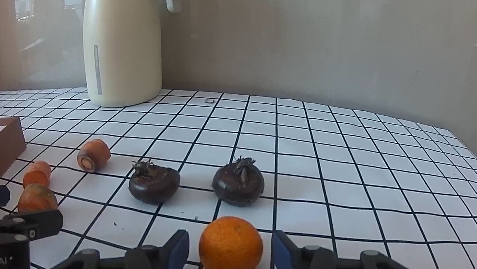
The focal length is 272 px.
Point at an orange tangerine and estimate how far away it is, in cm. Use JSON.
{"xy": [231, 247], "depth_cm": 14.9}
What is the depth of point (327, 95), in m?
0.465
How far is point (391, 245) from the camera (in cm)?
18.8
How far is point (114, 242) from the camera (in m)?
0.181
